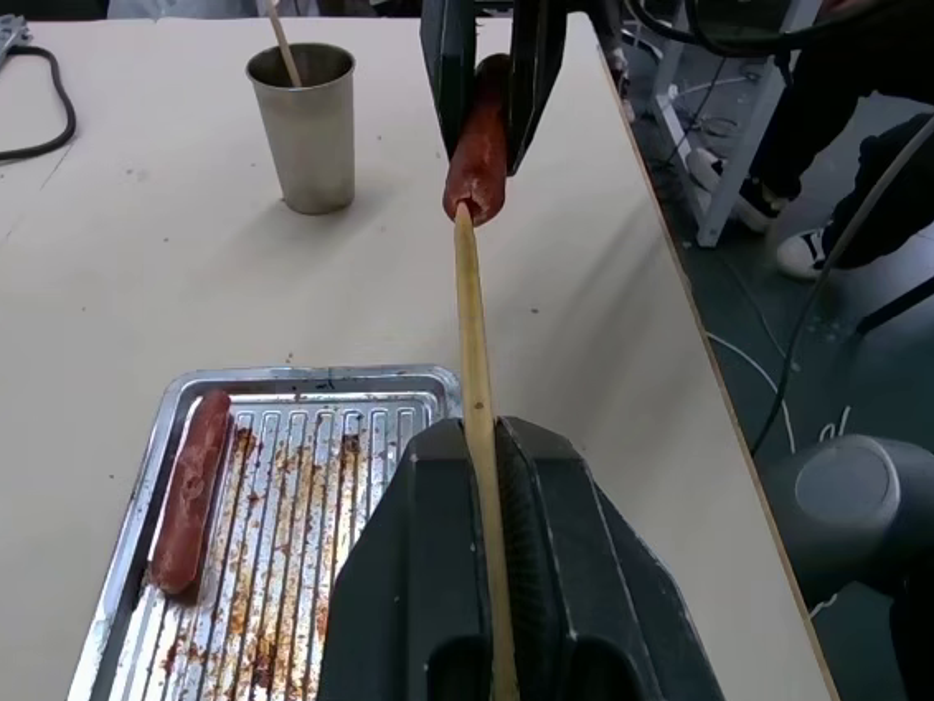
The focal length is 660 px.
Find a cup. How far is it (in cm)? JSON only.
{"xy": [304, 124], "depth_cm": 38.1}
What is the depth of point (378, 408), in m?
0.29
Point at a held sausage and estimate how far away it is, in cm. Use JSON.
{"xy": [476, 139], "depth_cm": 14.9}
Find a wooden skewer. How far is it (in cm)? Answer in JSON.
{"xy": [471, 365], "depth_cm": 10.0}
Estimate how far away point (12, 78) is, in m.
0.55
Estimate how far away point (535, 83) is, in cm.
16.4
